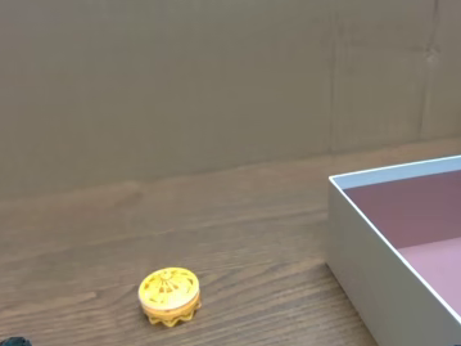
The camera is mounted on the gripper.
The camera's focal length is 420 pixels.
Width-wise, the yellow round toy at (170, 288) comes in at 4.7 cm.
The z-distance from the camera to the yellow round toy at (170, 288) is 34.8 cm.
